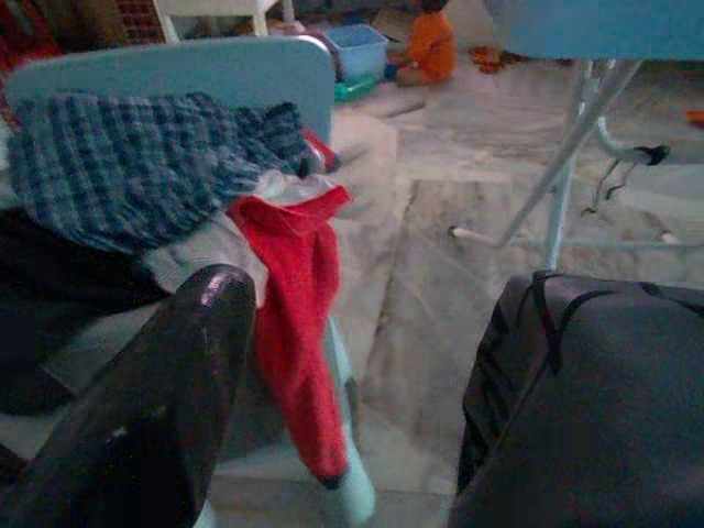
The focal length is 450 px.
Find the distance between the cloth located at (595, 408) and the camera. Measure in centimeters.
It's 6 cm away.
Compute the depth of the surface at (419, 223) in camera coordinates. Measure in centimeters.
Approximately 127 cm.
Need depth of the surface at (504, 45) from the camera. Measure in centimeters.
I'd say 25 cm.
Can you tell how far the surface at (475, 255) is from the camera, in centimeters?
The camera is 117 cm from the surface at (475, 255).
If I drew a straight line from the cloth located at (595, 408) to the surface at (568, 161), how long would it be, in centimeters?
About 69 cm.
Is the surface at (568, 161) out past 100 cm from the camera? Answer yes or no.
no
